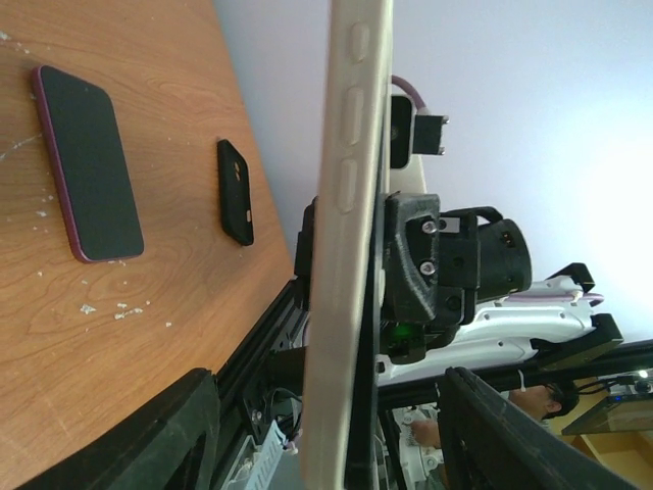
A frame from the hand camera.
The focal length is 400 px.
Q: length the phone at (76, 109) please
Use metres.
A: I'd say 0.146 metres.
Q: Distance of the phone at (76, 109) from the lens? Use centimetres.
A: Depth: 30.1 centimetres.
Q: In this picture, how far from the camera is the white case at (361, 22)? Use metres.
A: 0.077 metres or so.
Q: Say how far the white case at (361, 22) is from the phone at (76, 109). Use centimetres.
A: Somewhere around 30.4 centimetres.
